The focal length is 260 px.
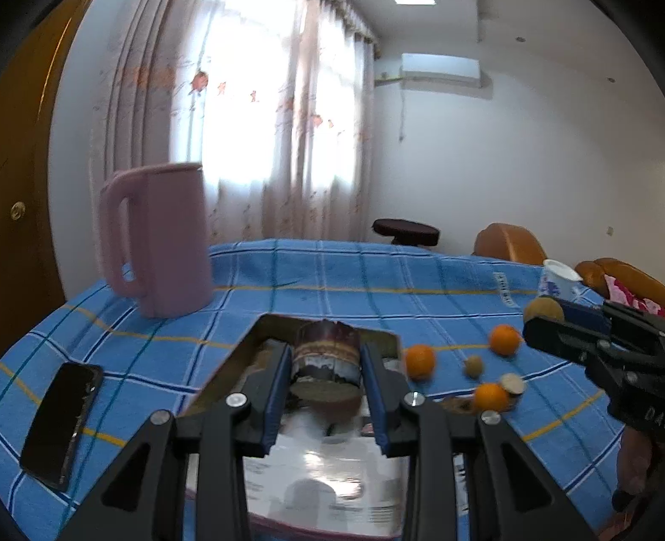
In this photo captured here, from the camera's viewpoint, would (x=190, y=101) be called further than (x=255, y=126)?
No

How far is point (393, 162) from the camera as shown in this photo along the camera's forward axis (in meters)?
2.467

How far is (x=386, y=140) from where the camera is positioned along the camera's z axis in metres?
2.422

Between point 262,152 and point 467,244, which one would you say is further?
point 467,244

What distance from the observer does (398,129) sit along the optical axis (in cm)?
233.7

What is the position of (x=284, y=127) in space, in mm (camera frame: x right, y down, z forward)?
(-258, -796, 1268)

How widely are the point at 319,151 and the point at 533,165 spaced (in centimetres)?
210.4

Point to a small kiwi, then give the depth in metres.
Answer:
[474,366], 0.246 metres

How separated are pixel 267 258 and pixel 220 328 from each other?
17.9 centimetres

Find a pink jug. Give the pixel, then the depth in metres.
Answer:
[163, 241], 0.289 metres

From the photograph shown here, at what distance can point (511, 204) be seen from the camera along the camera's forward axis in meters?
2.054

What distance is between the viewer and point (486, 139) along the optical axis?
6.500 feet

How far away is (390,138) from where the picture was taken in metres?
2.398

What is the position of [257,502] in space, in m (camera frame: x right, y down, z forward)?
(-0.049, 0.153, 0.114)

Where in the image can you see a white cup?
(560, 282)

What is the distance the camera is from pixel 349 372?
0.344 feet

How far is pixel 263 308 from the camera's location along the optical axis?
1.200ft

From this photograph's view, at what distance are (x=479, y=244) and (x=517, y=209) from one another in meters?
0.737

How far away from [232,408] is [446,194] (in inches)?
105.35

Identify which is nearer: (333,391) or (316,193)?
(333,391)

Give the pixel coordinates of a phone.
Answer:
(59,424)

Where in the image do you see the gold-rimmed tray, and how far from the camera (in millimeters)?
(324, 475), 143 millimeters
